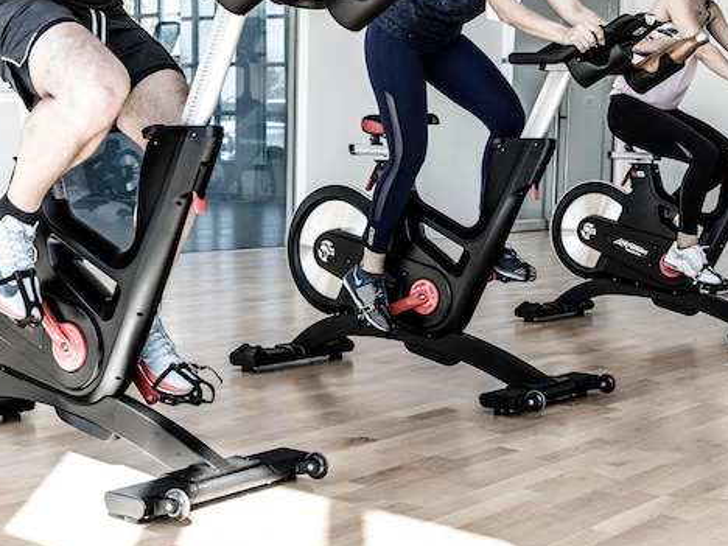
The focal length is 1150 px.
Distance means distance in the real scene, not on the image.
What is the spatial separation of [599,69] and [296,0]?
3.01ft

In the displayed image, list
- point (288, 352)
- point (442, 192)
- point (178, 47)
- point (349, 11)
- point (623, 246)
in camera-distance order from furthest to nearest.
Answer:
point (442, 192), point (178, 47), point (623, 246), point (288, 352), point (349, 11)

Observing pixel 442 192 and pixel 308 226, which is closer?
pixel 308 226

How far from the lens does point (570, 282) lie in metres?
5.74

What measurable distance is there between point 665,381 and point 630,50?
111cm

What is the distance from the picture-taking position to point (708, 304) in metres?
4.09

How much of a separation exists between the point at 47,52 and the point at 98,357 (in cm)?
55

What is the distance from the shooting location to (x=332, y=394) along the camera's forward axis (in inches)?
119

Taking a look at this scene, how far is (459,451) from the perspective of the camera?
2.44 metres

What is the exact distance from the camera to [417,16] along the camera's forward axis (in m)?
2.83

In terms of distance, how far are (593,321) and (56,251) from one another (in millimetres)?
2644

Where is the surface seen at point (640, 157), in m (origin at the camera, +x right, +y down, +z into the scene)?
(1.08, -0.45, 4.43)

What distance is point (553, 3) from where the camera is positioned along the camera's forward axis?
277 centimetres

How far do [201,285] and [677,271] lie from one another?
2.17 meters

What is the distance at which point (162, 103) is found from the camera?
2.22 m

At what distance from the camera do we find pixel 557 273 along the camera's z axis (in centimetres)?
614

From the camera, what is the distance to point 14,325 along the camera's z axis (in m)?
2.21

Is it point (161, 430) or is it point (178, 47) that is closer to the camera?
point (161, 430)

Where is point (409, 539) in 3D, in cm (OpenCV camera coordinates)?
(7, 43, 186)

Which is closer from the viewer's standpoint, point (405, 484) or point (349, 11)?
point (349, 11)

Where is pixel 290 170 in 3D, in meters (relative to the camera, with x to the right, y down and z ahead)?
(-0.47, -0.65, 7.33)

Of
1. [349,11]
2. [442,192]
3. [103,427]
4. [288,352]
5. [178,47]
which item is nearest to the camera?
[349,11]

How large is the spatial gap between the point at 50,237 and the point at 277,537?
0.80m
